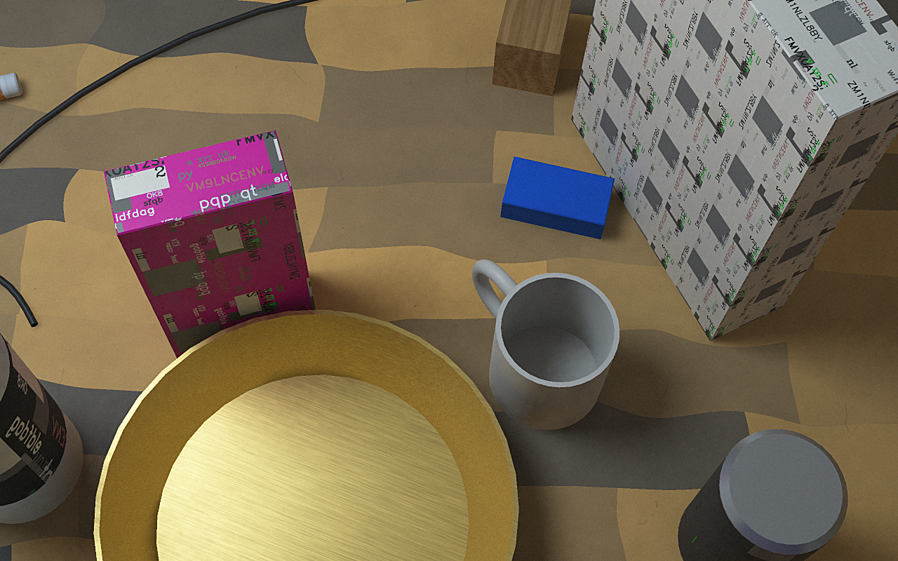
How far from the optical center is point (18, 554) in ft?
2.398

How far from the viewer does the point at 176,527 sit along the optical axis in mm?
735

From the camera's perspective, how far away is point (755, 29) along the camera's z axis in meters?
0.588

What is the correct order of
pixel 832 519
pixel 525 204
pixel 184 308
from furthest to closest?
pixel 525 204
pixel 184 308
pixel 832 519

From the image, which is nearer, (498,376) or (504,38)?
(498,376)

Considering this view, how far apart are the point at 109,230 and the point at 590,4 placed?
381 millimetres

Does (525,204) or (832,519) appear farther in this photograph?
(525,204)

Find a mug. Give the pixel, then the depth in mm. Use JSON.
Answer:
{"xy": [547, 345], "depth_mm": 790}

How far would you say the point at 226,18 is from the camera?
896 millimetres

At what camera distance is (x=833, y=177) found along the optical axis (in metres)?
0.627

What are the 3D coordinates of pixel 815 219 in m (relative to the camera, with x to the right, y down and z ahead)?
(0.200, -0.033, 0.674)

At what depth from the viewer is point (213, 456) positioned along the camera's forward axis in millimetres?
754

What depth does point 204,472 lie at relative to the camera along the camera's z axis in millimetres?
750

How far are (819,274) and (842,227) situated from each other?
4.1 cm

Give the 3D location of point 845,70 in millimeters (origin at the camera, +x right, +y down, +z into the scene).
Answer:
(182, -96, 568)

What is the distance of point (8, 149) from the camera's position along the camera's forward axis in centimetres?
84.1

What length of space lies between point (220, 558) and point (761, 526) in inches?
12.32

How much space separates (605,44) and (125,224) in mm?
313
